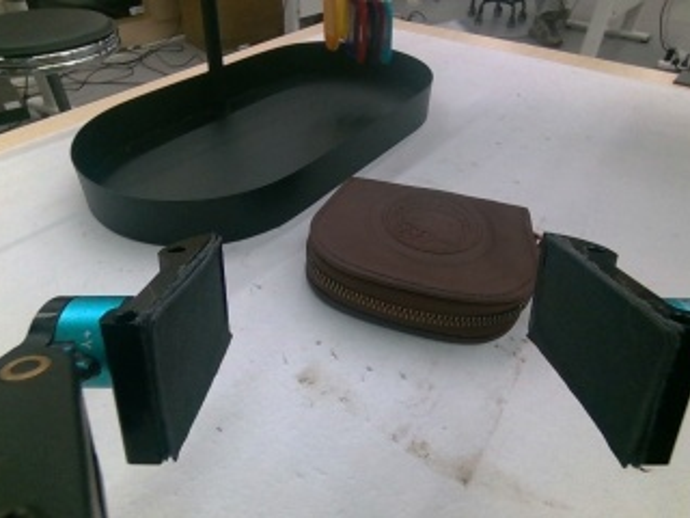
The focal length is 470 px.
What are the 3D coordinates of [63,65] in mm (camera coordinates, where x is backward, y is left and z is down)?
(-931, 570, -390)

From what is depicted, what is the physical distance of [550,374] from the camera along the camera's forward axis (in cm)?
19.8

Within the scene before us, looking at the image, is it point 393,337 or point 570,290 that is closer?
point 570,290

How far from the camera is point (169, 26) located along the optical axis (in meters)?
2.436

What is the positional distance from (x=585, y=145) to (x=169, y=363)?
0.368 metres

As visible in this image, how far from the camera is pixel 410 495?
6.23 inches

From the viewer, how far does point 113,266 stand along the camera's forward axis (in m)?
0.241

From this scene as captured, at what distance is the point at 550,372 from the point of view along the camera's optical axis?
198 mm

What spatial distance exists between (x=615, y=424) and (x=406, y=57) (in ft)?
1.291

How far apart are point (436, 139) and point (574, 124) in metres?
0.124

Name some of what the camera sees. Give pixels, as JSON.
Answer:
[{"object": "tray", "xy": [160, 199]}]

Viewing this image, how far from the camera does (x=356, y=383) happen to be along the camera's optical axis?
7.55 inches

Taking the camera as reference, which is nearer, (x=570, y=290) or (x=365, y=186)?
(x=570, y=290)

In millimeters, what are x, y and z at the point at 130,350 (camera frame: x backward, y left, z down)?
(-71, 33, 14)

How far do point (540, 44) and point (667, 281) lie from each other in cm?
273.9

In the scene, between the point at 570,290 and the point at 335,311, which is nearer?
the point at 570,290

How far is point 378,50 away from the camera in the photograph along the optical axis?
0.384 m

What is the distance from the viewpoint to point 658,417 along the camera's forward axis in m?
0.070
